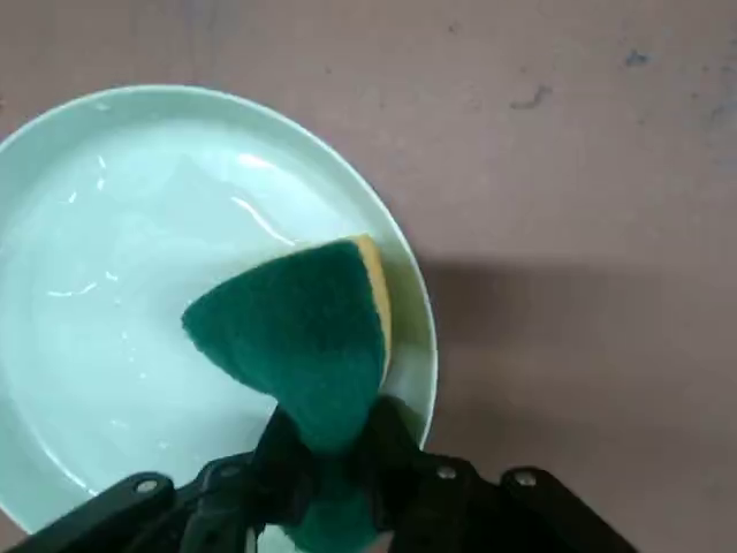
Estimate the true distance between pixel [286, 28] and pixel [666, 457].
0.21 m.
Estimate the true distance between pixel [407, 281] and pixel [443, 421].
0.06 m.
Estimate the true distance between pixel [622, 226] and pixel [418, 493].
0.12 m.
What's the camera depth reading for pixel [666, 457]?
0.16 m.
